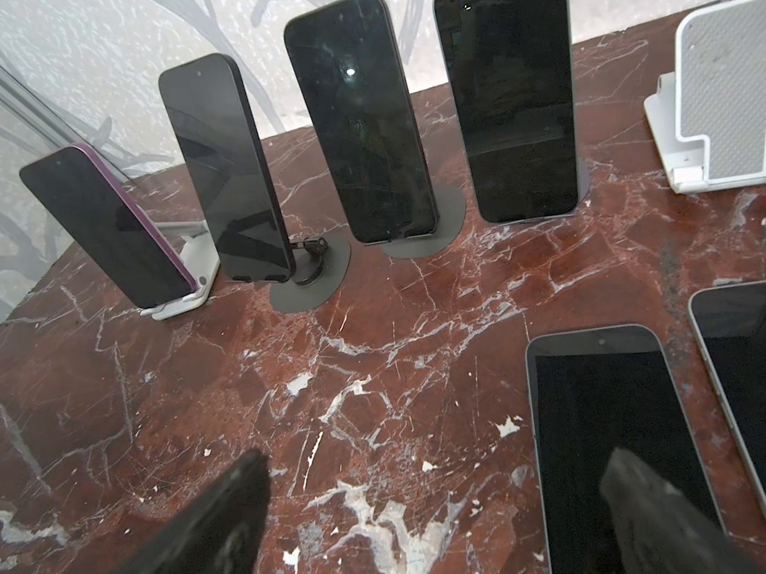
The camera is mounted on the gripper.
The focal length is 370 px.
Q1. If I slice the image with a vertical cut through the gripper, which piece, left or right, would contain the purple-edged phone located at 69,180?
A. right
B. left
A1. B.

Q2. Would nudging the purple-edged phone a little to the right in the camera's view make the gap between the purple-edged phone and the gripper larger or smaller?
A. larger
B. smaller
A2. B.

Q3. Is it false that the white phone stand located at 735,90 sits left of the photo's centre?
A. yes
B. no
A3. A.

